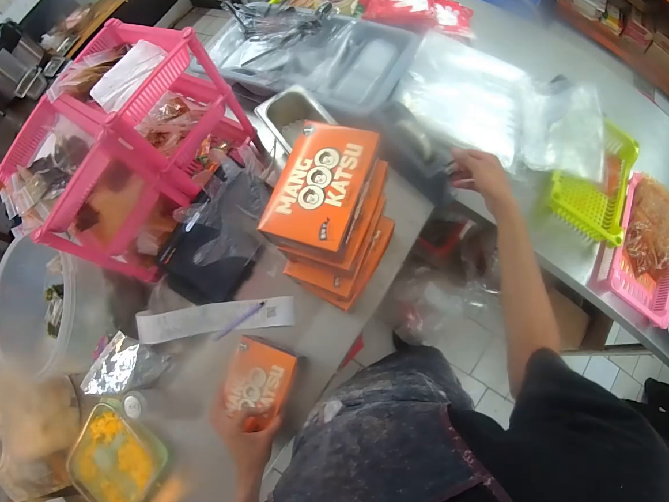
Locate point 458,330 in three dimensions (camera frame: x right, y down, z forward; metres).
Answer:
(0.450, 0.285, 1.209)

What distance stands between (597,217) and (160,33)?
0.905 metres

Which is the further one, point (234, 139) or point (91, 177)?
point (234, 139)

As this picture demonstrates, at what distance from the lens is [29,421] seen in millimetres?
479

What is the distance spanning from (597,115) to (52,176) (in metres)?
1.084

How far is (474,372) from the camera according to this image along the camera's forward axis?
1.248 m

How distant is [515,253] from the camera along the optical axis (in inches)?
17.55

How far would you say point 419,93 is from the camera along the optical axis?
0.707 m

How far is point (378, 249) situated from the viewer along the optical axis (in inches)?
23.82

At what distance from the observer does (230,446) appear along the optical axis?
0.480 m

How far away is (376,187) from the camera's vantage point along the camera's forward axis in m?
0.502

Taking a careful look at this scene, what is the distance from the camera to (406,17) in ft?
2.363

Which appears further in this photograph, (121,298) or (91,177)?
(121,298)

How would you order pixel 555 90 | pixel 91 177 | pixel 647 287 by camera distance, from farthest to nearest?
pixel 555 90
pixel 647 287
pixel 91 177

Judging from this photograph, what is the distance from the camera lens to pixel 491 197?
0.491 meters

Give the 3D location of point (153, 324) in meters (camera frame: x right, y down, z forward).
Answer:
(-0.334, 0.133, 0.583)

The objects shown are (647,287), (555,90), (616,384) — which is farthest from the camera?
(616,384)

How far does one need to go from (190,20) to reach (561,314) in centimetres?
270.7

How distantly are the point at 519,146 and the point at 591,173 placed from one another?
0.583 ft

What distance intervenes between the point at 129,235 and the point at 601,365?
170.5 centimetres

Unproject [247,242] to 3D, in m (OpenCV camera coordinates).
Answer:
(-0.164, -0.017, 0.656)

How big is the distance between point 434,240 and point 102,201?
107.3cm
